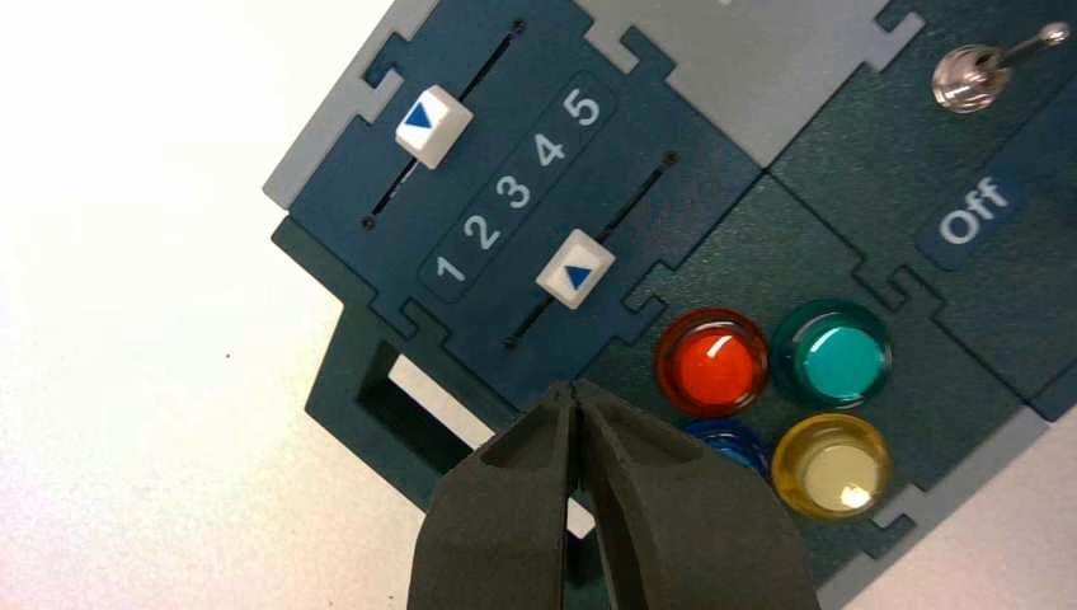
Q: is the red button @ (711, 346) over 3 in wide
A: No.
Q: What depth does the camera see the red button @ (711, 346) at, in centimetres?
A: 15.7 cm.
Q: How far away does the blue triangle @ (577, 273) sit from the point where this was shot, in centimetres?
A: 14.9 cm.
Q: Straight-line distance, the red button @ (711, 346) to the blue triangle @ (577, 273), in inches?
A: 1.8 in.
